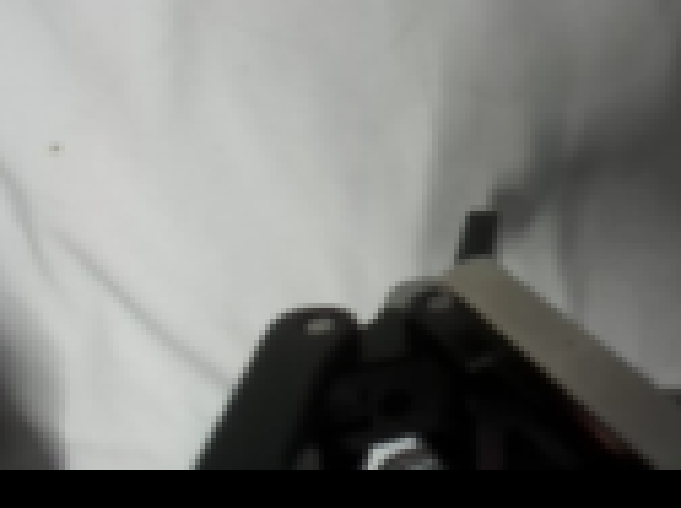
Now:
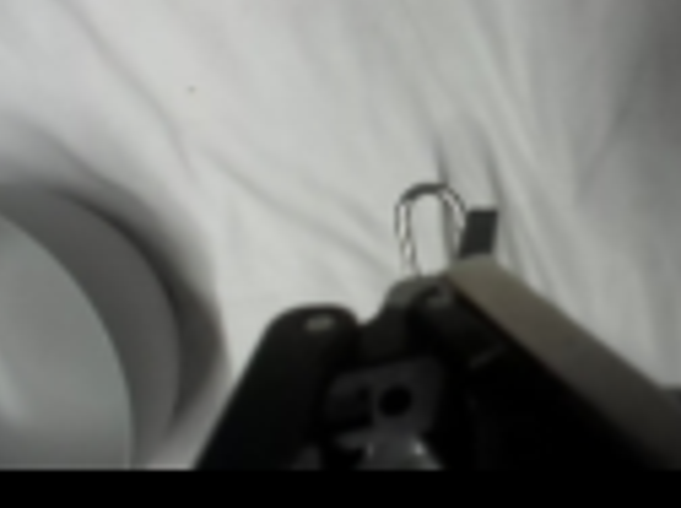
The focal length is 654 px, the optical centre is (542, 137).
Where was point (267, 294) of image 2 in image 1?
[133, 442]
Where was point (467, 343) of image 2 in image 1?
on the gripper
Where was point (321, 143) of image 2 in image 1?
[251, 273]
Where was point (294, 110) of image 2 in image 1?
[216, 218]
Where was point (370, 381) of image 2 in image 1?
on the gripper
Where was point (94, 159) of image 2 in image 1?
out of view
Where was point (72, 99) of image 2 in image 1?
out of view
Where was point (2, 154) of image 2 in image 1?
out of view
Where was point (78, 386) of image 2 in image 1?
out of view
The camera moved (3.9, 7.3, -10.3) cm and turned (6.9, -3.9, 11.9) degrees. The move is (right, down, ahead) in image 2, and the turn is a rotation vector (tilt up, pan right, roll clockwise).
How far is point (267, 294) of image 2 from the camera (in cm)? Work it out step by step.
In image 1: (133, 442)
Lens distortion: small
With the camera's turn undone = (133, 442) rotated by (-6.9, 3.9, -11.9) degrees = (246, 608)
Disparity in y = 608 − 294 = 314 px
Pixels from centre = 608 − 137 = 471 px
Depth = (focal length × move down − pixels from centre × move ahead) / disparity = (654 × 7.3 − 471 × (-10.3)) / 314 = (4774.2 − (-4851.3)) / 314 = 9625.5 / 314 = 30.7 cm
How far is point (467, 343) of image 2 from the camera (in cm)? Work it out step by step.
In image 1: it moves with the camera, so can't triangulate
Estimated depth ≈ 9.6 cm
